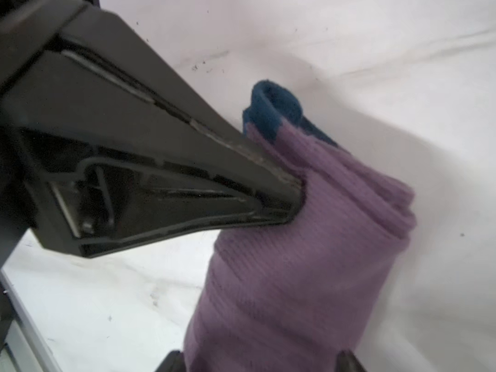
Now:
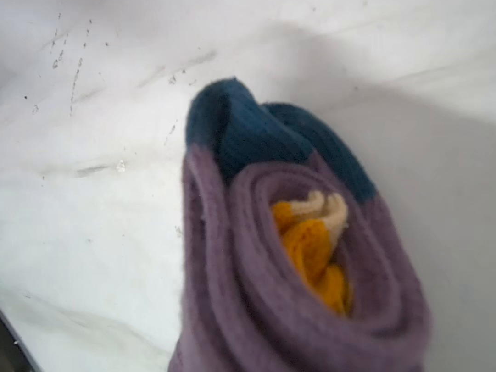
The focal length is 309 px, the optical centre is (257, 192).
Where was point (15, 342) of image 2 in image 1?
[5, 291]
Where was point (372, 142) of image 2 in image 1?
[324, 113]
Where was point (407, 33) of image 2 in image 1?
[349, 48]
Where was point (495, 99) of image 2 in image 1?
[393, 88]
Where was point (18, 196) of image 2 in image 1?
hidden
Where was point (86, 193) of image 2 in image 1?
hidden
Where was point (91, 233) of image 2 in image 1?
hidden
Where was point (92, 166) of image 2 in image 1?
hidden
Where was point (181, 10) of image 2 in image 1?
[209, 21]
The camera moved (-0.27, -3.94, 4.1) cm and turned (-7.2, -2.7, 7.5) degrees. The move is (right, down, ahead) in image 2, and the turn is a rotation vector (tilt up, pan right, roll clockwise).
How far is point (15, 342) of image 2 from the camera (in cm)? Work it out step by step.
Match in image 1: (5, 291)
Lens distortion: small, but non-square pixels can throw off triangulation
Depth by eye ≈ 24.8 cm
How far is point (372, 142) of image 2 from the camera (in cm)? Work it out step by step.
Match in image 1: (324, 113)
Lens distortion: small
Corrected for the turn = (324, 113) rotated by (7.2, 2.7, -7.5) degrees = (329, 59)
Shift in y = 59 − 142 = -83 px
Pixels from centre = 59 − 192 = -133 px
Depth = (focal length × move down − pixels from centre × move ahead) / shift = (309 × (-3.94) − (-133) × 4.1) / (-83) = (-1217.46 − (-545.3)) / (-83) = -672.16 / (-83) = 8.1 cm
